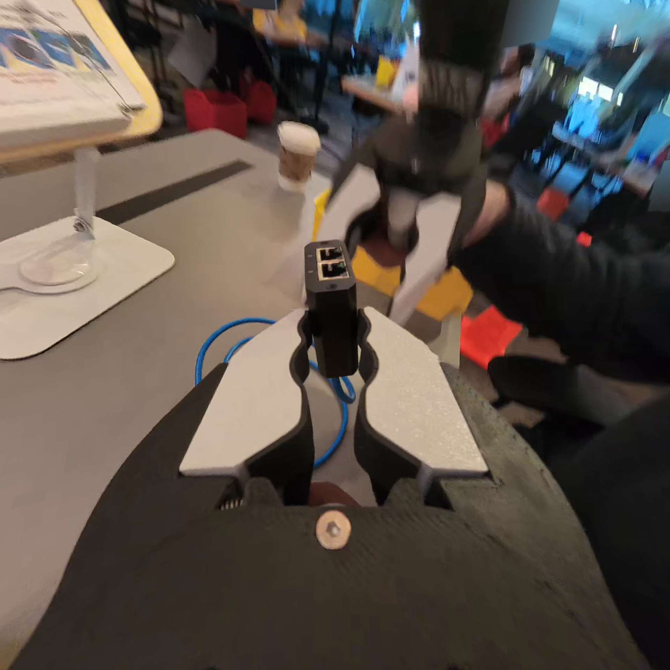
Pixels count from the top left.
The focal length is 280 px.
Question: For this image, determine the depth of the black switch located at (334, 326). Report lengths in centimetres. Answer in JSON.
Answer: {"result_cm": 12.4}

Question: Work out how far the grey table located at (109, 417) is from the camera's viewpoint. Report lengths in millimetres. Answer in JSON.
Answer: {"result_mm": 265}

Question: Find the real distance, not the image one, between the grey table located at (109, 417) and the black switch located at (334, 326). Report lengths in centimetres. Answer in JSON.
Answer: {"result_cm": 26.7}

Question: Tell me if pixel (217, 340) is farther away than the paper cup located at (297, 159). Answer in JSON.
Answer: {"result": false}

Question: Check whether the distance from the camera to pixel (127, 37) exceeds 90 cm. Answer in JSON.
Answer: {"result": true}

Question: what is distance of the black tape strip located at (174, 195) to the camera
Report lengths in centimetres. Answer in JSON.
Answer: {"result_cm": 52.4}

